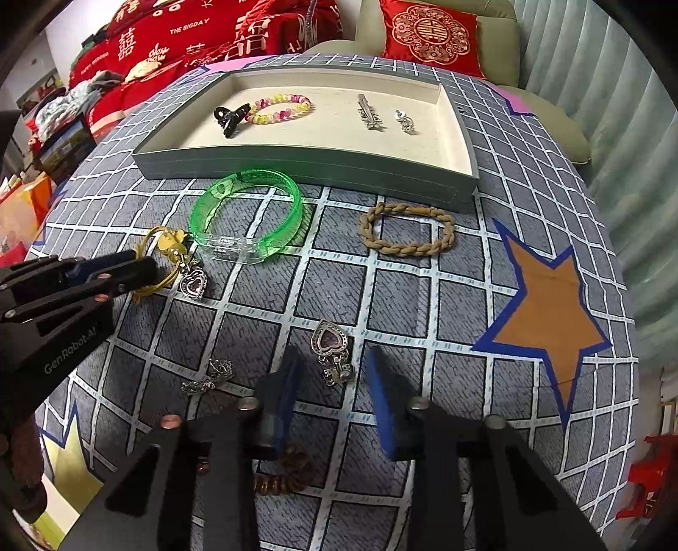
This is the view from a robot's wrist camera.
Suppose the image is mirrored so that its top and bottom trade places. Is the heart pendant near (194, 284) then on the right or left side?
left
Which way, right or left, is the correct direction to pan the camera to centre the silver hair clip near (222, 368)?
left
